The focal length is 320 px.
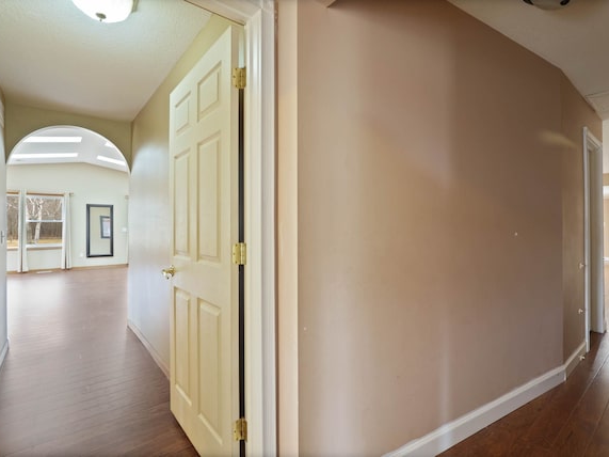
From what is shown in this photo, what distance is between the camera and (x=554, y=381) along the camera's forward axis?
2360 mm

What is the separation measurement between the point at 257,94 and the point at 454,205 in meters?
1.20

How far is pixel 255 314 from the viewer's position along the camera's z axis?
1.31 metres

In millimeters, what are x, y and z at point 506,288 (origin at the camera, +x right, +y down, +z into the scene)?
(1300, 388, 2035)

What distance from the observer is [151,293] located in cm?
306

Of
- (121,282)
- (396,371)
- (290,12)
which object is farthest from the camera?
(121,282)

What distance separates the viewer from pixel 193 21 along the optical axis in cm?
206

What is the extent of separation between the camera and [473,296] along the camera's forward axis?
1849 millimetres

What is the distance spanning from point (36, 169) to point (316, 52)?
10.0 m

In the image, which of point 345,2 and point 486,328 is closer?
point 345,2

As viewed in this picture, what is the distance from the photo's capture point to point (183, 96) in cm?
190

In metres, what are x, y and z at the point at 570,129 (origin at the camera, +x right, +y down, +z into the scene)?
(2.27, -0.84, 2.68)

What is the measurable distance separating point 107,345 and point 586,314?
470cm

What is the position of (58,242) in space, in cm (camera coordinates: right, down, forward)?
(-666, 39, 888)

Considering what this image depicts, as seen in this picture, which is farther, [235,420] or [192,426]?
[192,426]

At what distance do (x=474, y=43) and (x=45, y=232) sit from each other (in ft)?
34.3

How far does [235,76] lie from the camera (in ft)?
4.56

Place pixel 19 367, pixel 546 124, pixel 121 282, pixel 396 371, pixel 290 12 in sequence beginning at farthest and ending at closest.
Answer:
pixel 121 282 → pixel 19 367 → pixel 546 124 → pixel 396 371 → pixel 290 12

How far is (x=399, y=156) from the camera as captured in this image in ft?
5.03

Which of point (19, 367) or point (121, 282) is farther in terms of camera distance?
point (121, 282)

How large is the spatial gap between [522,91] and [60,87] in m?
3.78

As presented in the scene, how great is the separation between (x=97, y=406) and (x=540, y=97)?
12.5 feet

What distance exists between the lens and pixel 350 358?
1385mm
